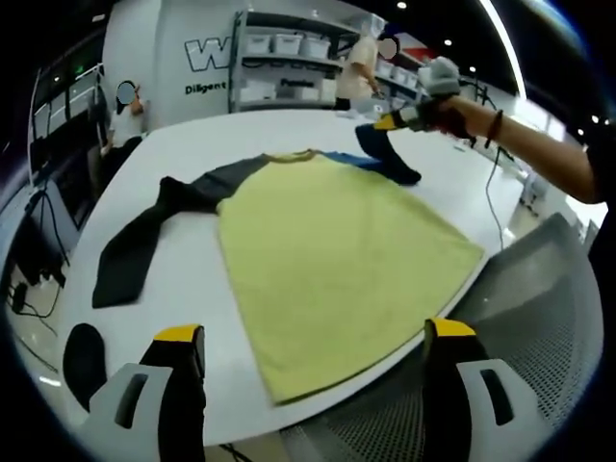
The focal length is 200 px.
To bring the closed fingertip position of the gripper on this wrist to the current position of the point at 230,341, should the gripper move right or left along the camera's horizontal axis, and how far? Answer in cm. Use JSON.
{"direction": "left", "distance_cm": 6.8}

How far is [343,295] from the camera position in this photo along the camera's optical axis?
0.648 feet

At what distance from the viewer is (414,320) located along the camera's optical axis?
0.584ft

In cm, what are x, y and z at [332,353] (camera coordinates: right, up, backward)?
(1.7, -10.4, -15.0)

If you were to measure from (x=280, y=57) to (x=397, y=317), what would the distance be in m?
2.337

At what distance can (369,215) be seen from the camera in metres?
0.305

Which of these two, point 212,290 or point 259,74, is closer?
point 212,290

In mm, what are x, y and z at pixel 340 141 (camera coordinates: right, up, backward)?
(88, 285, -603)

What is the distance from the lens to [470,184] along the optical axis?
0.528m

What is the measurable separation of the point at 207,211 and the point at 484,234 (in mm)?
516

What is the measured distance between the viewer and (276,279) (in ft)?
0.669

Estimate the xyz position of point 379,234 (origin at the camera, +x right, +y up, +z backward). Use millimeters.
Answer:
(93, -5, -274)

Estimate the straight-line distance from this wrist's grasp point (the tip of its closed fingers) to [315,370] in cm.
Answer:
6.4

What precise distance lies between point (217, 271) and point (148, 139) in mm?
862

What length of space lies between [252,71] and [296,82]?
0.676 m

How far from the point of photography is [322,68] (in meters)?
2.361

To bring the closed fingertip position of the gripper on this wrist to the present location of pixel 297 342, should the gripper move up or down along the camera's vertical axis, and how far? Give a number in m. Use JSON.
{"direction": "down", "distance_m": 0.045}

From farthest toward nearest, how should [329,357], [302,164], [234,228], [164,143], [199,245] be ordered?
[164,143]
[302,164]
[234,228]
[199,245]
[329,357]

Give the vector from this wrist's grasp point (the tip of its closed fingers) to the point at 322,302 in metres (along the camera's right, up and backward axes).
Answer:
(0.012, -0.019, -0.064)

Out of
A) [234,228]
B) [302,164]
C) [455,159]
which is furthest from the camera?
[455,159]

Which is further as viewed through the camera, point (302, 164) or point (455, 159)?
point (455, 159)

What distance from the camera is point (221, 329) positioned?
15.4 cm

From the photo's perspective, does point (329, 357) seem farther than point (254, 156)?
No

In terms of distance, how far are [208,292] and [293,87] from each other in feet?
9.917

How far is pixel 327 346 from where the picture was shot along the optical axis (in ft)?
0.511

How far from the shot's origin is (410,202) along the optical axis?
13.91 inches

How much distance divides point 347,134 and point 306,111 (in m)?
0.530
